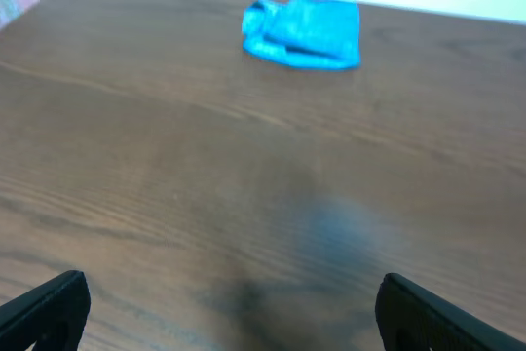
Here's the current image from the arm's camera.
The axial distance from the jaws to the cloth near (301, 33) is 41.9 cm.
In the plane perpendicular to the gripper's axis, the tool must move to align with the cloth near (301, 33) by 10.1 cm to the right and 5.7 cm up.
